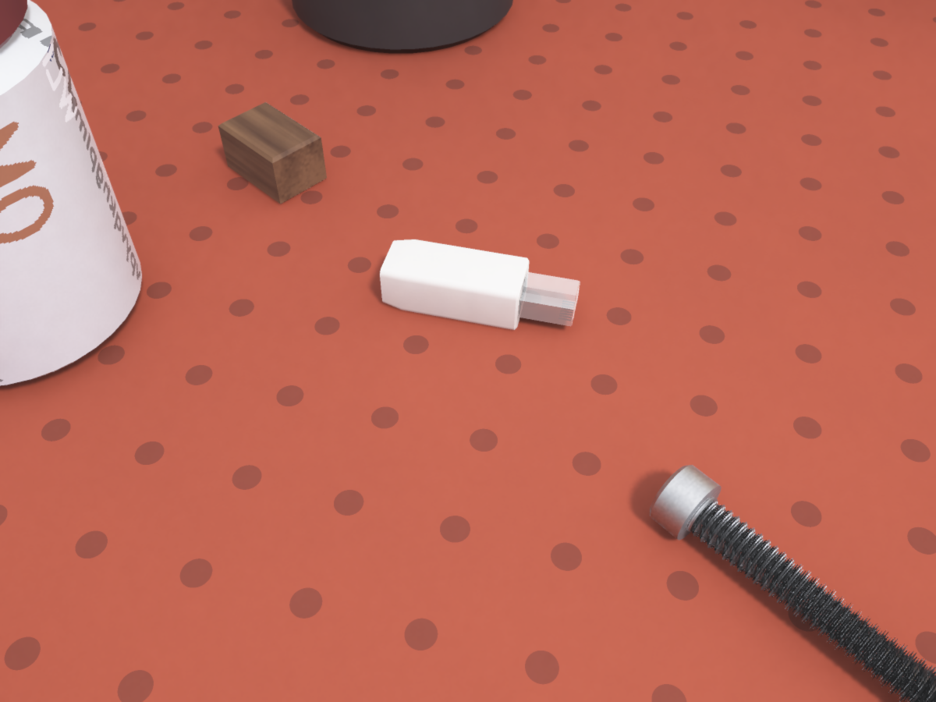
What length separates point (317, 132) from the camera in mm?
304

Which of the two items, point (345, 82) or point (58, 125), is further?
point (345, 82)

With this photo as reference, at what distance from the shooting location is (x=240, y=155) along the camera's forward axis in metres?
0.277

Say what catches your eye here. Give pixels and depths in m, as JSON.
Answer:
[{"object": "bolt", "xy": [768, 568], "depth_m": 0.182}, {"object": "plug", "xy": [473, 285], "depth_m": 0.232}]

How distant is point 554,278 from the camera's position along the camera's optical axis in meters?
0.240

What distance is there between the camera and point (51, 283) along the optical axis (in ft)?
0.678

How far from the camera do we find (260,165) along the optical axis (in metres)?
0.270

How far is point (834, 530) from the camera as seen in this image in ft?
0.655

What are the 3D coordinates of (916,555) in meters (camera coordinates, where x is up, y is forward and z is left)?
(-0.047, 0.195, -0.102)

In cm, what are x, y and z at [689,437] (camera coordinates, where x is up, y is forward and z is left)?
(-2.2, 21.7, -5.6)

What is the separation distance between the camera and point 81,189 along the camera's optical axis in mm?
205

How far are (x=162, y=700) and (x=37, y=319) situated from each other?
97 millimetres

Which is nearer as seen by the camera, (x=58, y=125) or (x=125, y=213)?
(x=58, y=125)

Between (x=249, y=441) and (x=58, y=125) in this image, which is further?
(x=249, y=441)

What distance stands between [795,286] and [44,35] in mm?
207

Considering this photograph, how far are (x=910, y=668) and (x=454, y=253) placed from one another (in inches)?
5.76

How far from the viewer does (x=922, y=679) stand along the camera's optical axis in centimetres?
16.5

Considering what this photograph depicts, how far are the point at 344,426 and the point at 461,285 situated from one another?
49 mm
